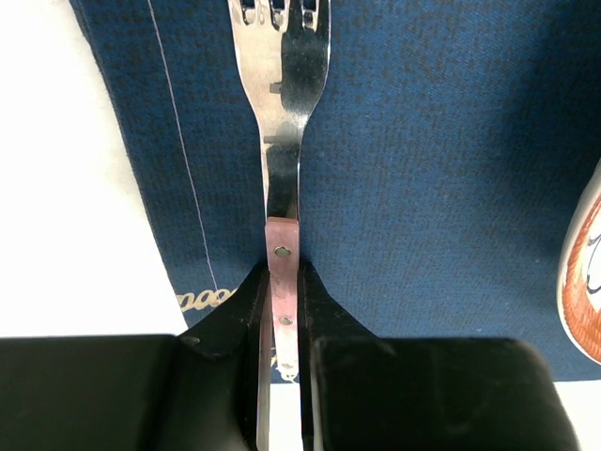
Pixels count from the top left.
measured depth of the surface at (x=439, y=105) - 10.1 cm
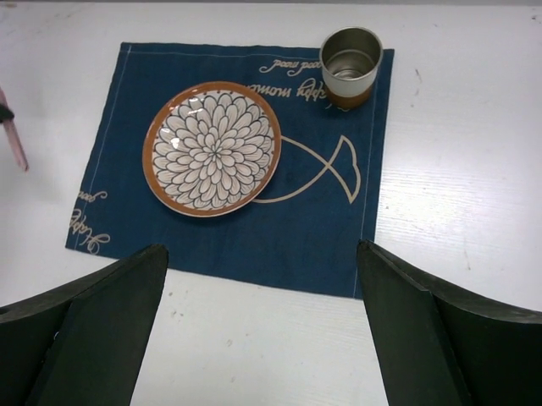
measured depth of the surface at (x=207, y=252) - 47.5 cm
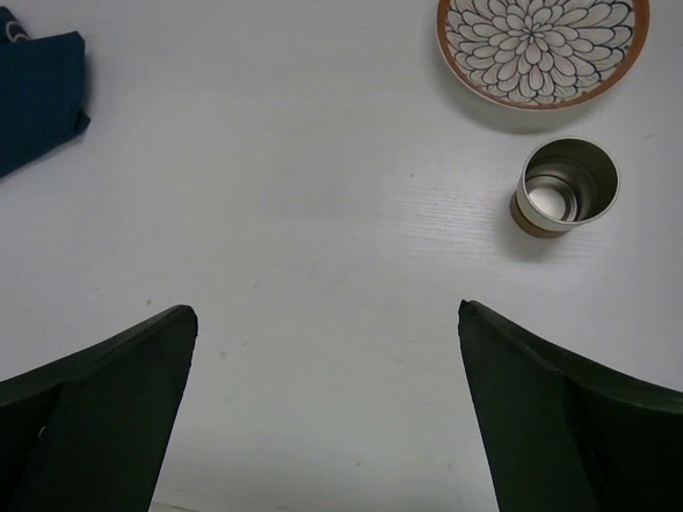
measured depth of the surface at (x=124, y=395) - 10.1 cm
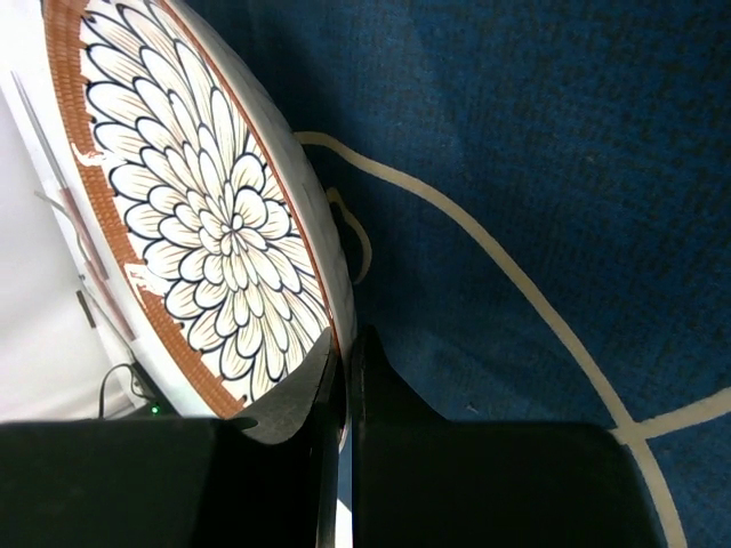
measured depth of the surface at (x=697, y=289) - 8.2 cm
